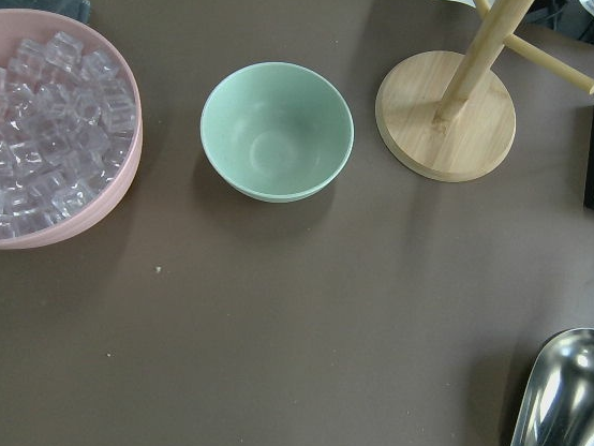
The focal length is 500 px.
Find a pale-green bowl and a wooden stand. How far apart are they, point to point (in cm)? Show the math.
Pale-green bowl: pixel (277, 129), depth ≈ 48.6 cm
Wooden stand: pixel (446, 114), depth ≈ 50.0 cm
Offset across the image ≈ 17.0 cm
Depth offset = 50.0 - 48.6 = 1.4 cm
Total distance = √(offset across the image² + depth offset²) = √(17.0² + 1.4²) = 17.1 cm
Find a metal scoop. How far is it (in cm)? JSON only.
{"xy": [575, 410], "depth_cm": 43.2}
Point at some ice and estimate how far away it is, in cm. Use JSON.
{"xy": [49, 129], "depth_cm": 42.2}
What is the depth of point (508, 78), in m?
0.551
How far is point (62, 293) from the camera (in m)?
0.428
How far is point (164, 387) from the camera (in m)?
0.416
